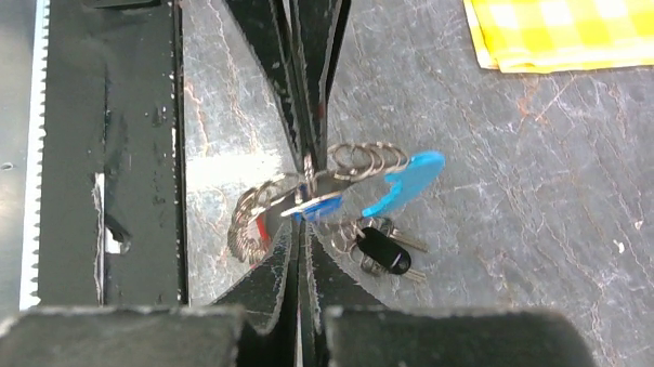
Discarding the one that sits lower in the picture, which of the blue tag at (427, 165) or the black-tagged key at (374, 243) is kept? Return JSON. Answer: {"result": "the blue tag"}
A time-of-flight sensor at the camera times light round trips. Which gives the shorter round trip: the black-tagged key at (374, 243) or the blue tag at (427, 165)? Return JSON. Answer: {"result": "the blue tag"}
If the gripper must avoid moving toward the black-tagged key at (374, 243), should it shift right or left in the camera image? Return JSON. Answer: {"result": "left"}
